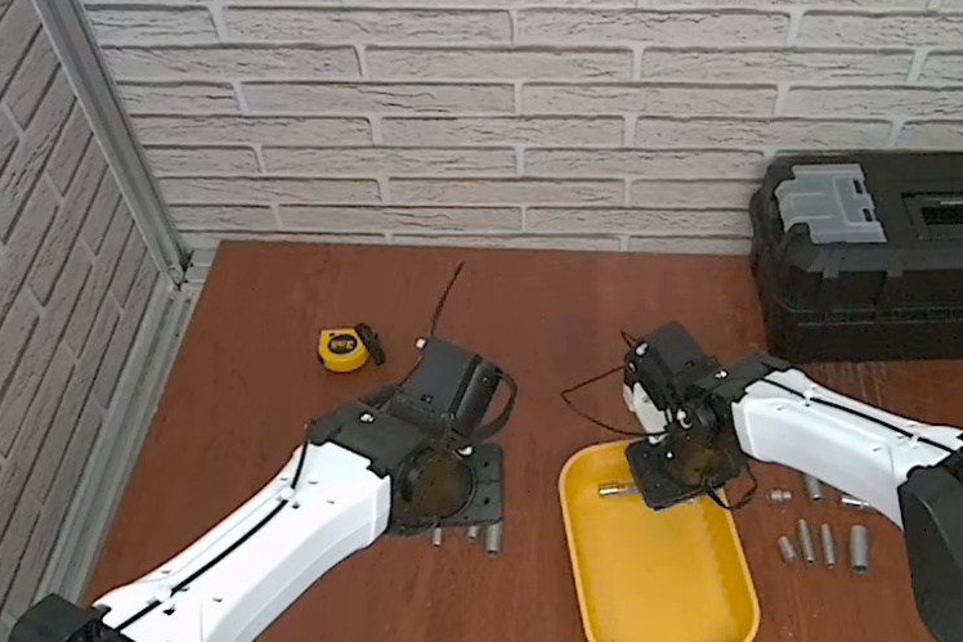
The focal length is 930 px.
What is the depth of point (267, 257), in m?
1.239
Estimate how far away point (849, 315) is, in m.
1.031
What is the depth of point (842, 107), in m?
1.099
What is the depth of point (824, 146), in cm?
114.0
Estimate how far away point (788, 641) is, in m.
0.914
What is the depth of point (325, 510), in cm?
54.9
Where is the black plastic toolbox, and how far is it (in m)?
(856, 255), 1.007 m
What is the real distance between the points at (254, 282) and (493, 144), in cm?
36.8
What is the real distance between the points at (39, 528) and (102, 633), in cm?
61.8
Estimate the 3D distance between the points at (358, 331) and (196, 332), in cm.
21.3
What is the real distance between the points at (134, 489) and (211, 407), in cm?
12.3
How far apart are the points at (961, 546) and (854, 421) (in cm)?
12.2
